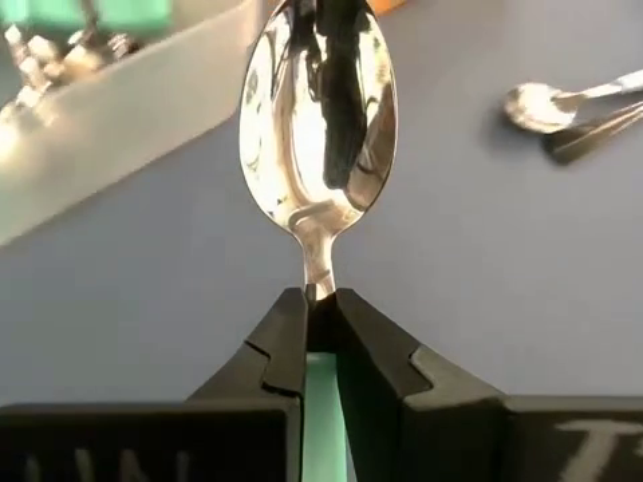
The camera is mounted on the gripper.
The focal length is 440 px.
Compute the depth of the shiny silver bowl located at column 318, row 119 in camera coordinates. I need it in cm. About 10.3 centimeters
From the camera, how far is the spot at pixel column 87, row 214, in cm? About 18.3 centimeters
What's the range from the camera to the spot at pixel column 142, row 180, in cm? About 19.2 centimeters
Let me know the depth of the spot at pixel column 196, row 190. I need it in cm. About 19.5 centimeters
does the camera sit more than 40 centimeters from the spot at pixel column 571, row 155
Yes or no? No
